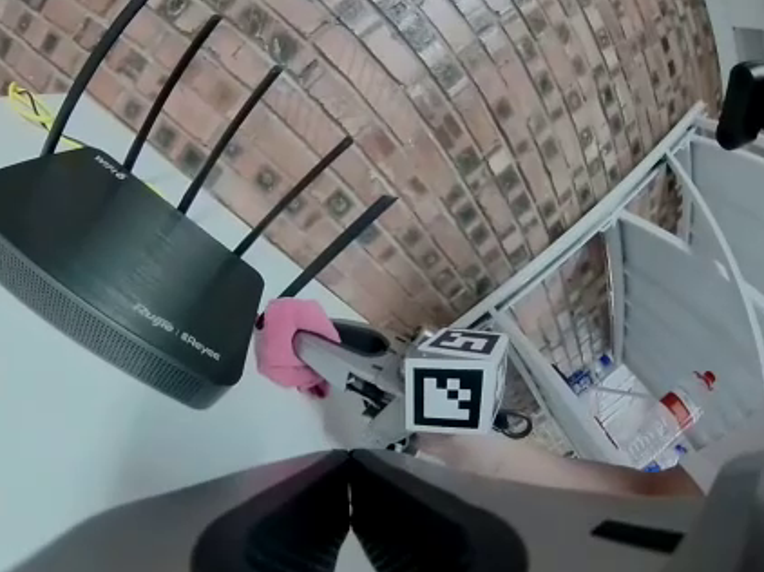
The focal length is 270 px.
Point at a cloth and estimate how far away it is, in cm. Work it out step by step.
Pixel: (285, 346)
Endpoints: (284, 387), (306, 299)
Size in pixels = sqrt((306 - 284)^2 + (387 - 299)^2) = 91 px
Real size: about 10.0 cm
Depth = focal length * real size / size in pixels = 270 * 10.0 / 91 = 29.7 cm
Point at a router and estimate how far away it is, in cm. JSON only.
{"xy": [109, 276], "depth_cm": 15.2}
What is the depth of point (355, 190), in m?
0.492
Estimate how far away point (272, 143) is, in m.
0.421
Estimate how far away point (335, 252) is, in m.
0.270
